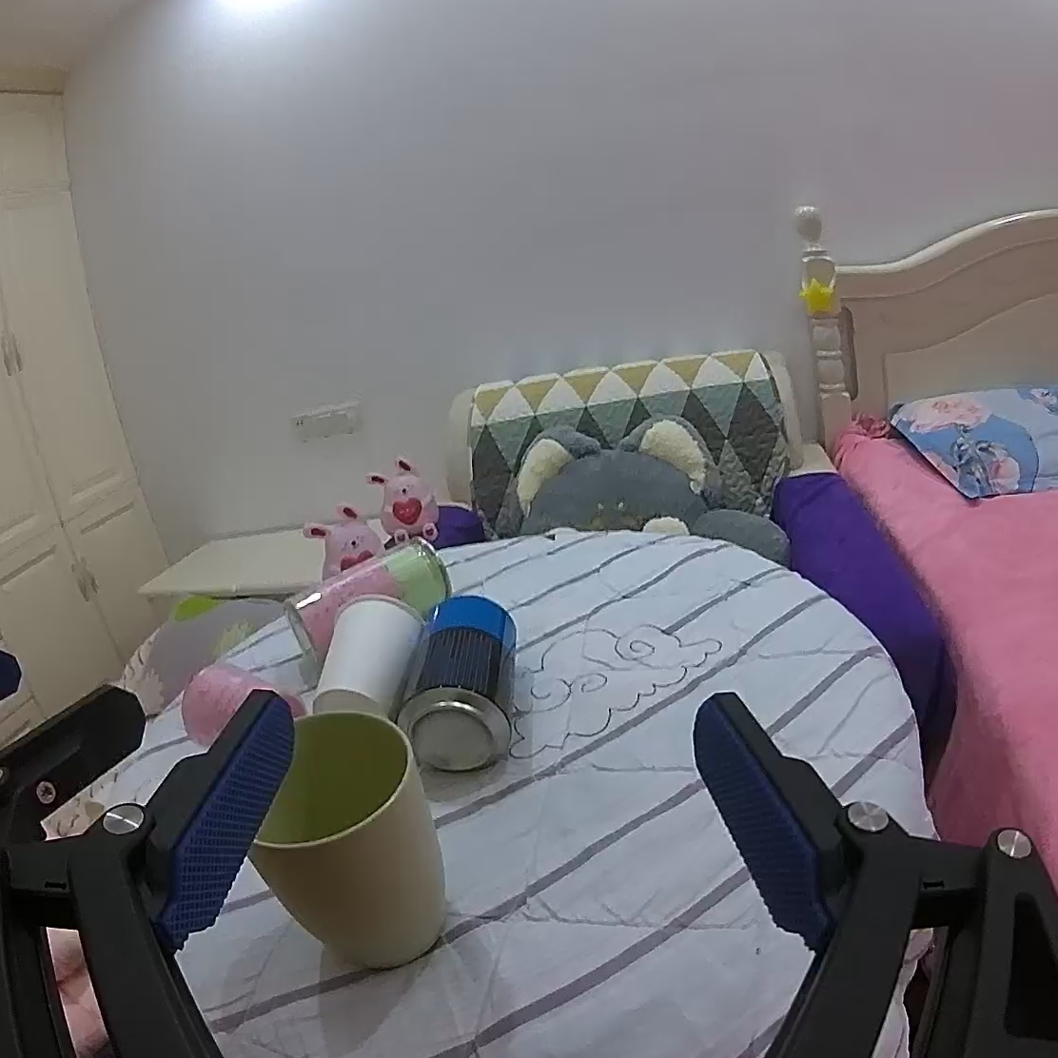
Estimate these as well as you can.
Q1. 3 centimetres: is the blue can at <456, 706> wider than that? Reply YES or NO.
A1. YES.

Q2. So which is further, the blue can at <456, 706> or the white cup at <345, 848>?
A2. The blue can.

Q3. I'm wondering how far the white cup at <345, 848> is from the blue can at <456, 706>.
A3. Around 141 millimetres.

